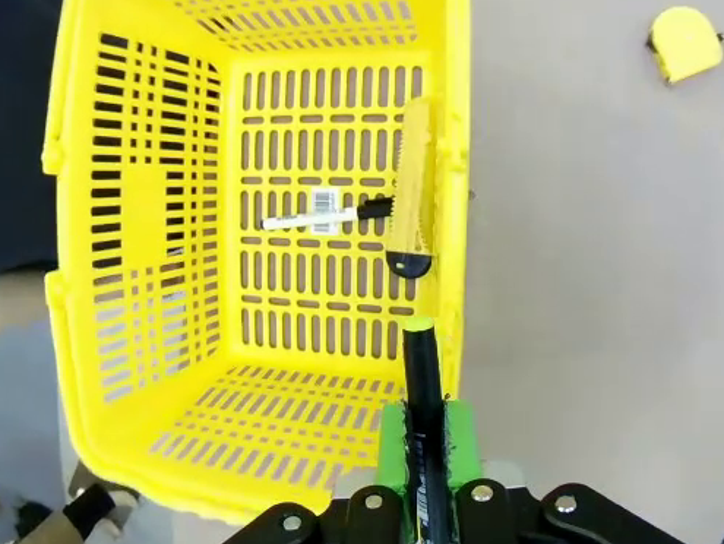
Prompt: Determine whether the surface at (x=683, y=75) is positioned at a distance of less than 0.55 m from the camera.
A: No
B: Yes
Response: B

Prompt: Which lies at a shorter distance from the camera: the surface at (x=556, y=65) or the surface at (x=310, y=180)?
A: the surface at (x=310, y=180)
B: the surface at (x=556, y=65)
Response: B

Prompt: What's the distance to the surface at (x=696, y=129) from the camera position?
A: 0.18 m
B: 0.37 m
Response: B

